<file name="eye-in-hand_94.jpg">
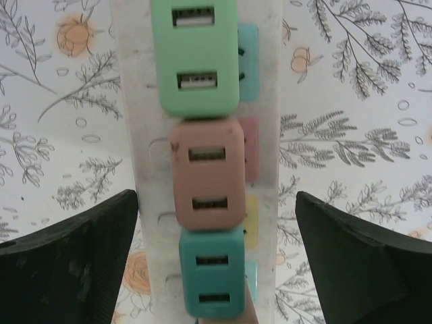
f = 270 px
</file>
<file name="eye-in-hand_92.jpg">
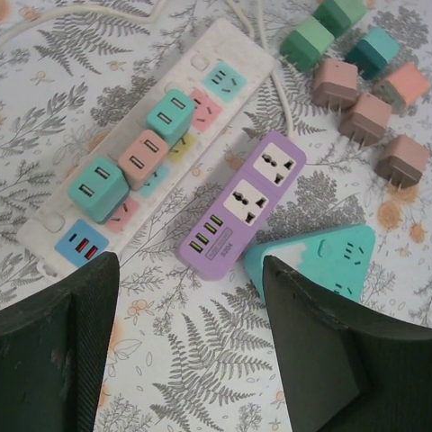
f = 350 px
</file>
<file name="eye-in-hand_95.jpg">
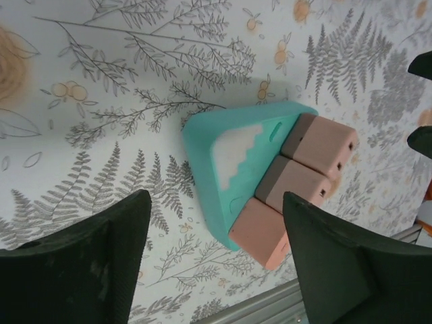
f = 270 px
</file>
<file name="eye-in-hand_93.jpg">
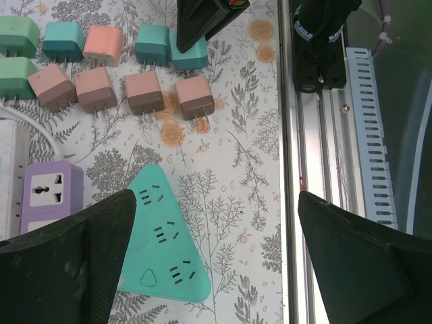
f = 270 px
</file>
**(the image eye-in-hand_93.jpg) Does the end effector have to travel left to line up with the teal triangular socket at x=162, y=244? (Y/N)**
Y

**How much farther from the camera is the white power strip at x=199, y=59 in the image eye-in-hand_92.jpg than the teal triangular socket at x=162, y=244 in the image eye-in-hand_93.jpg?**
86 mm

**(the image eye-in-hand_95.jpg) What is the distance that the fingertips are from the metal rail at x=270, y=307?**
309 mm

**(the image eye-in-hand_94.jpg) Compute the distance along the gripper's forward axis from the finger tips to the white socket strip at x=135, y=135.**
11 mm

